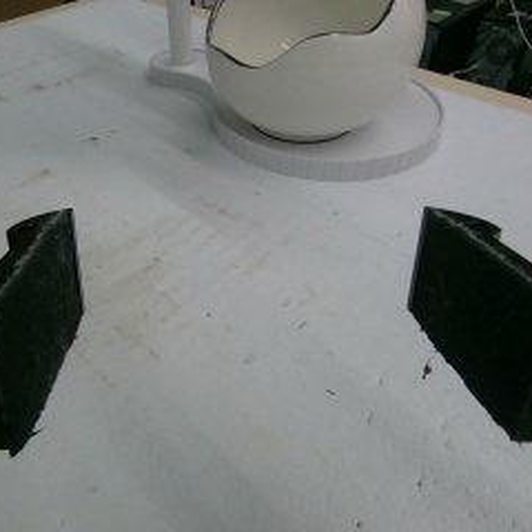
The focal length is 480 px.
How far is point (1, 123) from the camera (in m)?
0.386
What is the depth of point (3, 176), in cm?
32.8
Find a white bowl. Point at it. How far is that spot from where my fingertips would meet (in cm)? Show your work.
Where the fingertips would meet: at (246, 293), depth ≈ 11.2 cm
White bowl: at (311, 60), depth ≈ 25.4 cm
Ahead = object depth − fingertip depth = 25.4 − 11.2 = 14.2 cm
Right of the fingertips ≈ 4.6 cm
Down from the fingertips ≈ -11.4 cm
Total distance = √(ahead² + right² + down²) = √(14.2² + 4.6² + (-11.4)²) = 18.8 cm
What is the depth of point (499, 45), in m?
1.422
